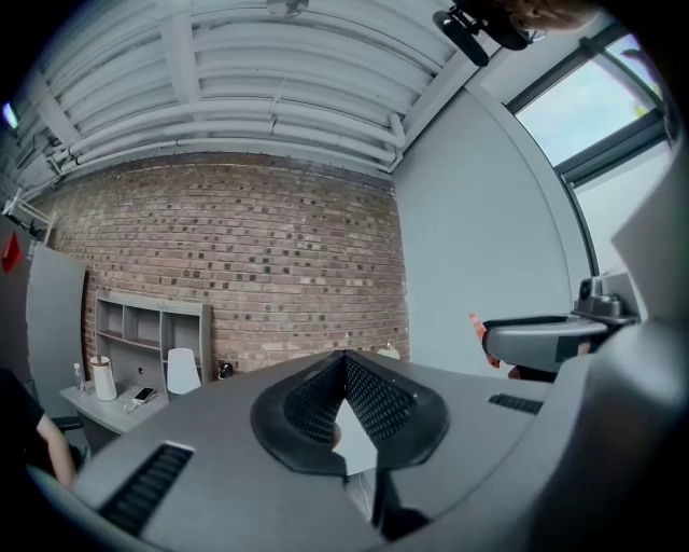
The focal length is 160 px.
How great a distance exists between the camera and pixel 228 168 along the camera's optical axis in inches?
37.63

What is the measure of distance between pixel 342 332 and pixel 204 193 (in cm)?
137.0

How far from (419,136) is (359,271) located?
1.349 m

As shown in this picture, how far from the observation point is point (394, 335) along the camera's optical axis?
1151mm

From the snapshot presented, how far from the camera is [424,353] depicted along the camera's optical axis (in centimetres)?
105.0

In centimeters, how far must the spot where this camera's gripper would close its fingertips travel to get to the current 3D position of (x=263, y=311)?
92.8

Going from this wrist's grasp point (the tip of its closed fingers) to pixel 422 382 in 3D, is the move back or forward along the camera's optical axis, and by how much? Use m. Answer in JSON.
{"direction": "back", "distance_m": 0.052}

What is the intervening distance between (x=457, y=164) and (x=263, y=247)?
1408 mm

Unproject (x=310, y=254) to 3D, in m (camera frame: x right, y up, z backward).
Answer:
(-0.212, 0.120, -1.053)

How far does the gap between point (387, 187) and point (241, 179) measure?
1256 mm

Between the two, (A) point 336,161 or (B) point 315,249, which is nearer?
(B) point 315,249

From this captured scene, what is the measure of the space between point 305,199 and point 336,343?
3.361 ft

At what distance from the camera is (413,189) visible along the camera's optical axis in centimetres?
123.4

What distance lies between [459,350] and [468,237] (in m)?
0.690

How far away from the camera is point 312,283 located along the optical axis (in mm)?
1024

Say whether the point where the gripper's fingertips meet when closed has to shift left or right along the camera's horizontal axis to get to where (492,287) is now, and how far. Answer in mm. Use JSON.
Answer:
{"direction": "right", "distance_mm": 787}

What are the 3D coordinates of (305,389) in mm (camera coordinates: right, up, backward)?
(-17, -52, -62)

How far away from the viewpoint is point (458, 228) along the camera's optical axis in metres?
0.888

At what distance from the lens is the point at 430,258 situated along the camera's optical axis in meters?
1.088

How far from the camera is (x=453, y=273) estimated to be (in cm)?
91.3

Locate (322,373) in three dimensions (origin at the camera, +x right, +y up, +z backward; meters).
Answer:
(-0.011, -0.054, -0.078)

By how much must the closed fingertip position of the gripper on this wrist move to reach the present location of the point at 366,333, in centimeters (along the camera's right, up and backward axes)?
(15.7, -36.6, -97.0)

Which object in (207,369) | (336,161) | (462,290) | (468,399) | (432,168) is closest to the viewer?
(468,399)

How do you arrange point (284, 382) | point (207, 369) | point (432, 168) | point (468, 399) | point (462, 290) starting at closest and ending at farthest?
point (468, 399) < point (284, 382) < point (207, 369) < point (462, 290) < point (432, 168)

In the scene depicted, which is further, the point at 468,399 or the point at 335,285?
the point at 335,285

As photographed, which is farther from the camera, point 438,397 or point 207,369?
point 207,369

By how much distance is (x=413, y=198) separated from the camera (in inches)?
48.78
